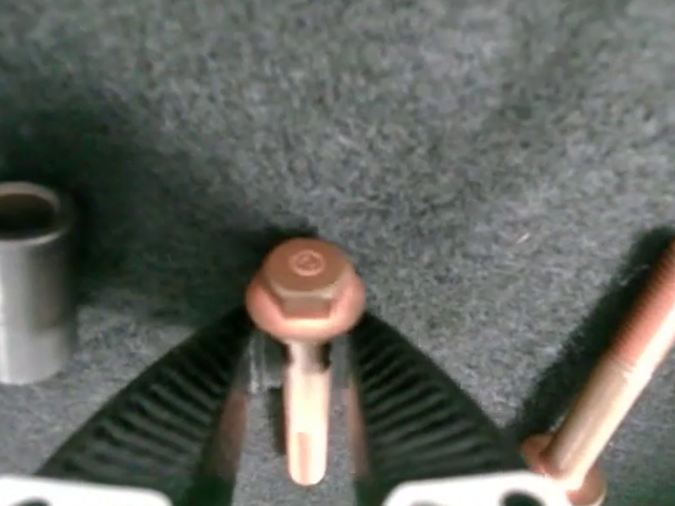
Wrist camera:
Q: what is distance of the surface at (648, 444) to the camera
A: ~6.1 in.
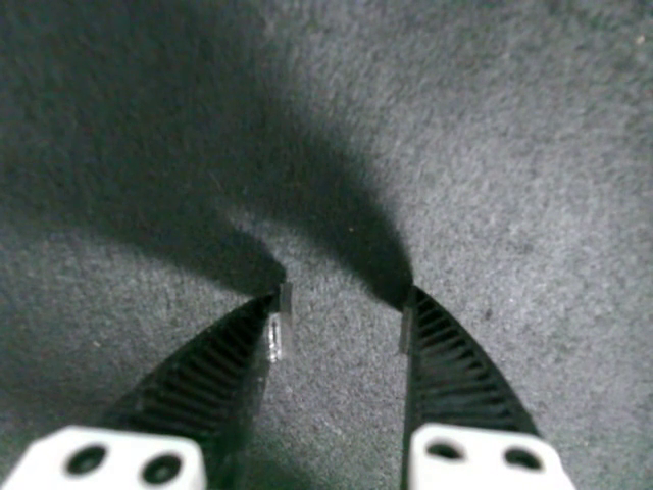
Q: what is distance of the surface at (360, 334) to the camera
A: ~5.3 in.
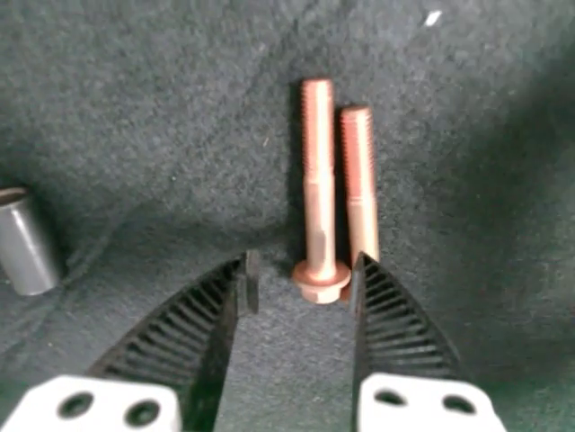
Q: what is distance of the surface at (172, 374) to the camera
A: ~3.2 in.
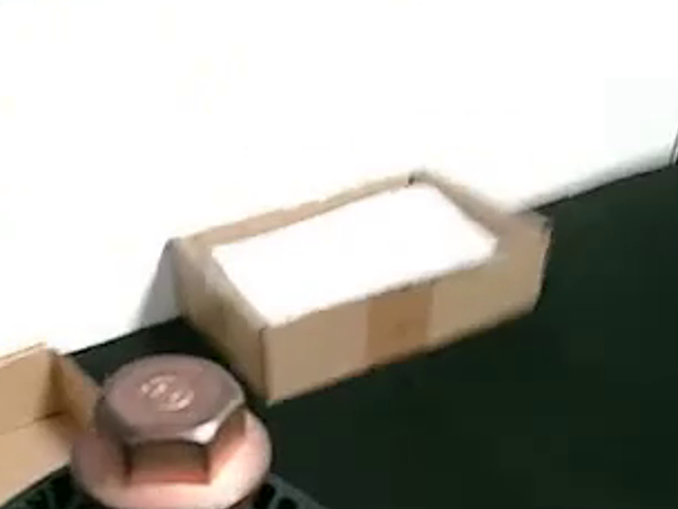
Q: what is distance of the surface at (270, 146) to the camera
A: ~21.4 in.
